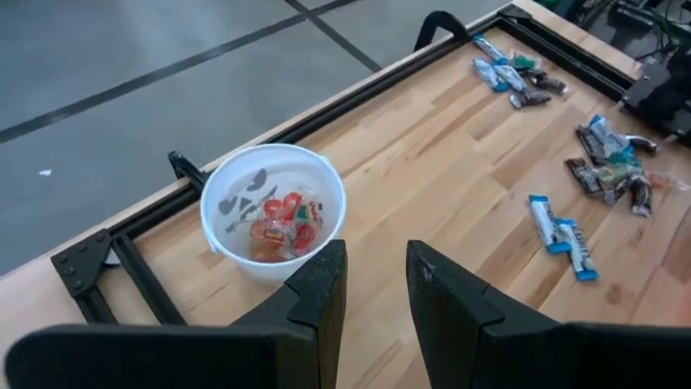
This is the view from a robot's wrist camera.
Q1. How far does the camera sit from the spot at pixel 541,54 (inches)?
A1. 29.9 inches.

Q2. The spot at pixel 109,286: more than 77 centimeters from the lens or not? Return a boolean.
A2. False

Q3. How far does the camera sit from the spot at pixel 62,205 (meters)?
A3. 1.350 meters.

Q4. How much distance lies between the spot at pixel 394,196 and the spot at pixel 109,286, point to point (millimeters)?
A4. 381 millimeters.

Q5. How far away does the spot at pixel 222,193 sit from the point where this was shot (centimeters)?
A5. 39.4 centimeters.

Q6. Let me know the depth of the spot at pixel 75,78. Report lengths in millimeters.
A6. 1710 millimeters.

